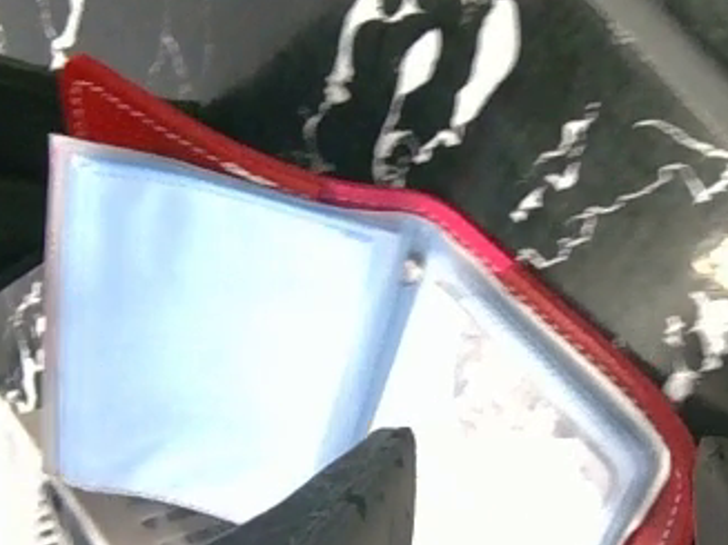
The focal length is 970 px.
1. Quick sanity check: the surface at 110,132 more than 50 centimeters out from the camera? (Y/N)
N.
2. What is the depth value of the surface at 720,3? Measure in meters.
0.144 meters.
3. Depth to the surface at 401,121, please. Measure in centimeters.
19.6 centimeters.
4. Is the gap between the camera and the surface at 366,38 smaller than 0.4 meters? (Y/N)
Y.
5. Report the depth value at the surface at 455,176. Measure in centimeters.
18.7 centimeters.
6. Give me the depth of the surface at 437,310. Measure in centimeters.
18.3 centimeters.
